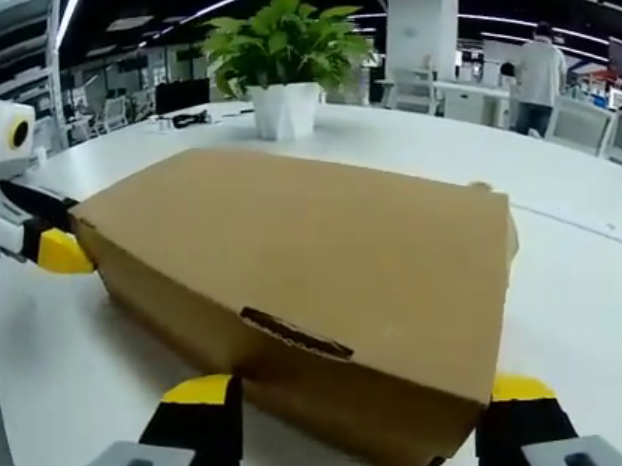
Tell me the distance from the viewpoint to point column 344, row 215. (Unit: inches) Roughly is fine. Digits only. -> 6
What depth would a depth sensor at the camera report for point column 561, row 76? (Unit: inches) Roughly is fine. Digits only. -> 66
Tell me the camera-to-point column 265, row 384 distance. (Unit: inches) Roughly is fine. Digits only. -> 5
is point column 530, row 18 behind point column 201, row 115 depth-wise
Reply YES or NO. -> YES
